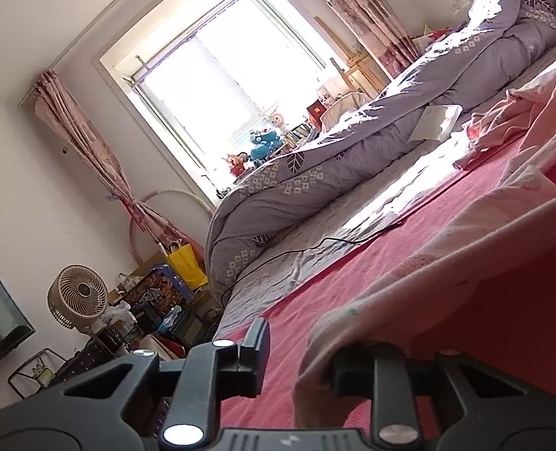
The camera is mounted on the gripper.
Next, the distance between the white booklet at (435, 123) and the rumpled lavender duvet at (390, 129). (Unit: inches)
It's about 6.3 inches.

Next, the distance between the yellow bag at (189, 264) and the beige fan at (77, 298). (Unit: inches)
It's about 44.3 inches.

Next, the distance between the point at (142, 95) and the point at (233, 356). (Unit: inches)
It's about 144.6 inches.

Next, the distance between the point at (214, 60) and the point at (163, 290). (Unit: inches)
It's about 86.3 inches.

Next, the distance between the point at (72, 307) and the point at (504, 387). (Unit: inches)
It's about 60.4 inches.

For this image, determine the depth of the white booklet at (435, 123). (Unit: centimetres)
Approximately 94.6 centimetres.

